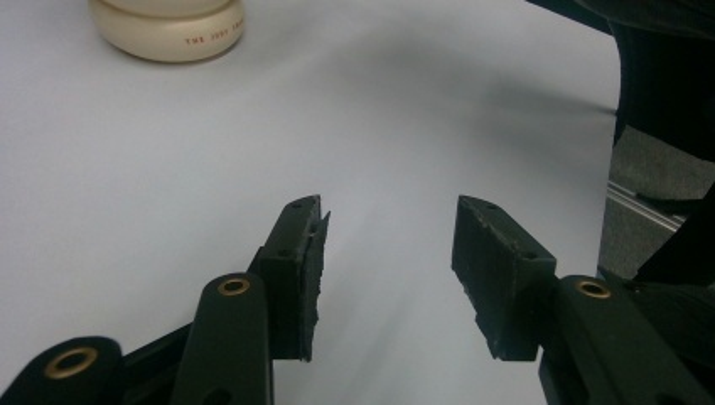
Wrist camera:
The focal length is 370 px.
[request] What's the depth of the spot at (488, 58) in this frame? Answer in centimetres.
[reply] Around 34.3 cm.
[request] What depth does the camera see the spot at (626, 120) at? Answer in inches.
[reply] Approximately 12.9 in.
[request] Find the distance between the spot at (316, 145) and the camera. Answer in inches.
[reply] The spot at (316, 145) sits about 9.3 in away.
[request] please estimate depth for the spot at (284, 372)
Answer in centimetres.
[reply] Its depth is about 15.5 cm.
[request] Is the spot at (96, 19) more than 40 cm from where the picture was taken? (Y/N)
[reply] N
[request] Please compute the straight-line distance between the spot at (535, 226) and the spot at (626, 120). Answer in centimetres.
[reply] That's roughly 18.7 cm.
